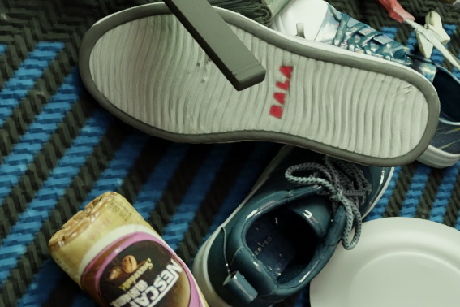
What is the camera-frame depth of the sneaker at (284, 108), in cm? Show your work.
Edge pixels: (78, 61), (439, 104)
Actual size across the view ~ 27.6 cm
Size in pixels = sqrt((439 - 78)**2 + (104 - 61)**2) = 364 px
Focal length ~ 740 px
Distance from the camera = focal length * actual size / size in pixels = 740 * 27.6 / 364 = 56.1 cm
